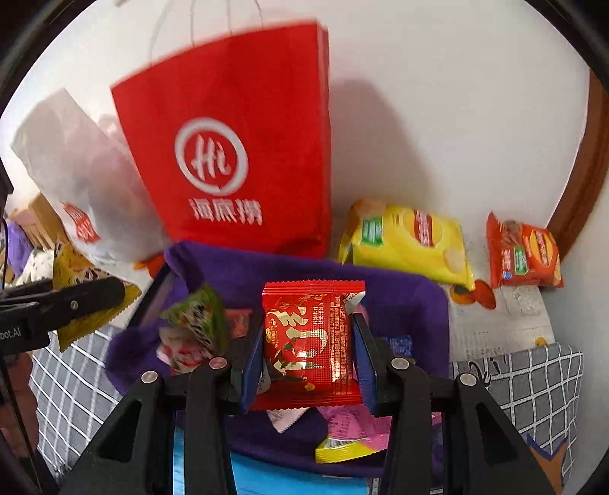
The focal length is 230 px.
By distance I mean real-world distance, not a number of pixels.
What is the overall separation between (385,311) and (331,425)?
13.8 centimetres

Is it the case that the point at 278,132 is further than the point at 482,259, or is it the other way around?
the point at 482,259

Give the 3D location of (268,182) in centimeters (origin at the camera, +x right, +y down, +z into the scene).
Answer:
(-3.9, -7.2, 21.1)

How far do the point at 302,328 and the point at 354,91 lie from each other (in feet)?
0.932

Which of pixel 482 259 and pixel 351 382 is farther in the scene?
pixel 482 259

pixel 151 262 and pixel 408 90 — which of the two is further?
pixel 151 262

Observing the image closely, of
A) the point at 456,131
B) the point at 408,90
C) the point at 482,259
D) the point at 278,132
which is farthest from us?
the point at 482,259

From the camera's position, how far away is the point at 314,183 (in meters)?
0.201

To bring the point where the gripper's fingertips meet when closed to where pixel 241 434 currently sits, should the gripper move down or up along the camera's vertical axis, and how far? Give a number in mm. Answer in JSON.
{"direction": "down", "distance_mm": 120}

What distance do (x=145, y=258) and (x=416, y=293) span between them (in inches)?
15.62

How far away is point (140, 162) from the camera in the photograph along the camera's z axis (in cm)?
20.5

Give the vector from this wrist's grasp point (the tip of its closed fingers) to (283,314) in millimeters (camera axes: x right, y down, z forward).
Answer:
(-13, -11, -25)

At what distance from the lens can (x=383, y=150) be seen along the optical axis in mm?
287

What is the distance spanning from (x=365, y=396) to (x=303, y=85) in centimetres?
18.8

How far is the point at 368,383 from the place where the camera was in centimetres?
7.4

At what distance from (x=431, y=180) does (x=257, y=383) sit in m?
0.341

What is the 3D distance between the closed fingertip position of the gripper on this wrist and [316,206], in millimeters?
126

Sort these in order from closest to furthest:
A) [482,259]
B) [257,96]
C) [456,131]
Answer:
[257,96] < [456,131] < [482,259]

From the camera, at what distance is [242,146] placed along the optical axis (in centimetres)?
18.4

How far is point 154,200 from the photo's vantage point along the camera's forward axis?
0.821 feet

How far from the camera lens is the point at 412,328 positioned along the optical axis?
0.219m

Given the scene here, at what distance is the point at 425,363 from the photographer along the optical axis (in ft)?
0.604

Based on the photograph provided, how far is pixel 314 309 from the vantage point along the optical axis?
0.339 feet

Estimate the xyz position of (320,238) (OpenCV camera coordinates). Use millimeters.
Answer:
(12, -22, 256)

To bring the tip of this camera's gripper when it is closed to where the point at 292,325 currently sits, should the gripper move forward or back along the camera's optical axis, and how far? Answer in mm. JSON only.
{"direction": "back", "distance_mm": 29}

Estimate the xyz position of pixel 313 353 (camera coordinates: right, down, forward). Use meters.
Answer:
(0.002, 0.040, 0.093)

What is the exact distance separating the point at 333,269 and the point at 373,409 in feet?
0.650
